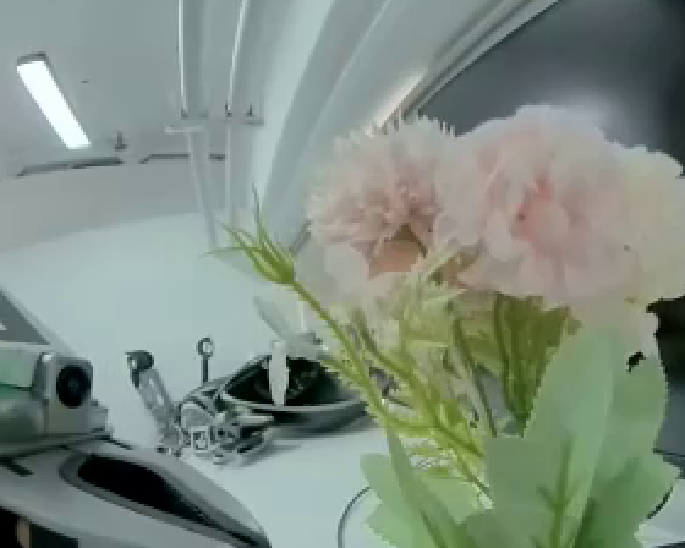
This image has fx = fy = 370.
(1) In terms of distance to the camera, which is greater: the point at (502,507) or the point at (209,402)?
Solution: The point at (209,402)
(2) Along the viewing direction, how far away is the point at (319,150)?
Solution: 191.1 centimetres
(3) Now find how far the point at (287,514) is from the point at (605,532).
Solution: 51.7 centimetres
